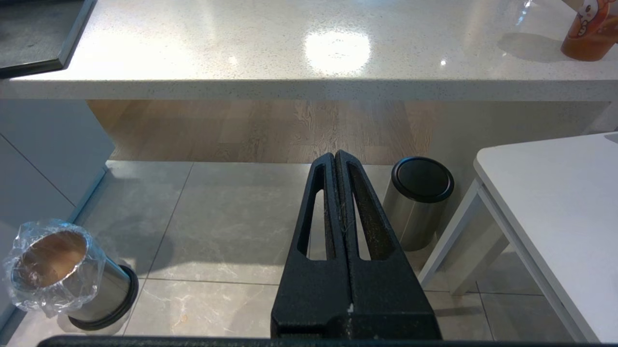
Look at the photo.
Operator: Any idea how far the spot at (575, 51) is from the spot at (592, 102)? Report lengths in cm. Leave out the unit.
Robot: 11.6
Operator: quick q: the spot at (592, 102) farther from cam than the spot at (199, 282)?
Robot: no
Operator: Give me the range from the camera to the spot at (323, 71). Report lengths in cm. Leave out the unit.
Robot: 48.9
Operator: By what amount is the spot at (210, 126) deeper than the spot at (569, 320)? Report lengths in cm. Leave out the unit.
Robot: 128.4
